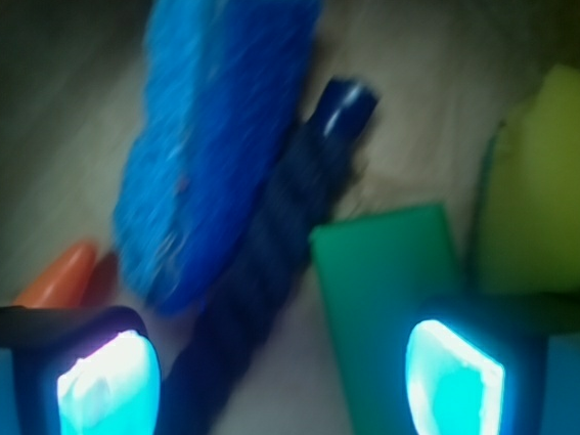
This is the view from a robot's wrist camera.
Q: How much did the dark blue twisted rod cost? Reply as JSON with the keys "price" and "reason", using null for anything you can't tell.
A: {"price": null, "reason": "The photo doesn't show what the rod cost."}
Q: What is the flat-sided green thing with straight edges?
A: A green block or box
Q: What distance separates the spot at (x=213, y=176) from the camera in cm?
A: 6
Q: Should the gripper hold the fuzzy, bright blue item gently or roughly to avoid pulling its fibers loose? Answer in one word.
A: Gently
